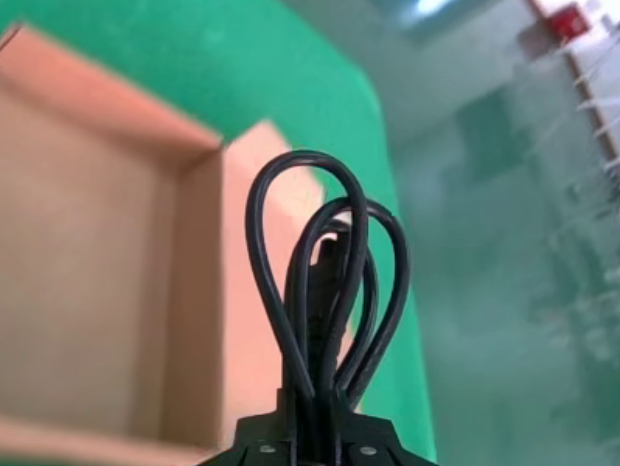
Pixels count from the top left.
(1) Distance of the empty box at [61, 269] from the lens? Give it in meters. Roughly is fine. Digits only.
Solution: 0.39
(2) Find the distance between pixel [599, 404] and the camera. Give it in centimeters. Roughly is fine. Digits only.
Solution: 316
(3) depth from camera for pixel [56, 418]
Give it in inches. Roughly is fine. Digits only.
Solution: 14
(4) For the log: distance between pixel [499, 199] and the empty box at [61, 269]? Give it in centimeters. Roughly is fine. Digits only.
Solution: 322
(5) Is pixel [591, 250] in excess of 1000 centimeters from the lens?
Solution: No
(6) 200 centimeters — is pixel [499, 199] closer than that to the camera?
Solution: No
